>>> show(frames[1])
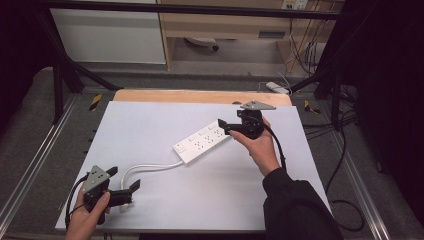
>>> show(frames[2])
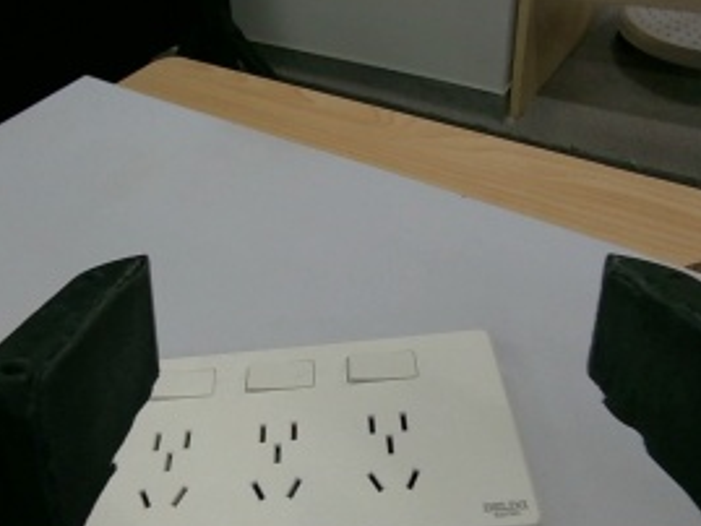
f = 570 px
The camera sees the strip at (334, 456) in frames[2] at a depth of 217 millimeters.
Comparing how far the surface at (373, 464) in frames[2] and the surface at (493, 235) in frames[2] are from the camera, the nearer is the surface at (373, 464) in frames[2].
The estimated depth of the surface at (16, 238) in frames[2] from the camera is 371 millimeters.
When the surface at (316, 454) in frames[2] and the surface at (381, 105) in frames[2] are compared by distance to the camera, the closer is the surface at (316, 454) in frames[2].
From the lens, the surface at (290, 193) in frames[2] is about 374 millimeters away.
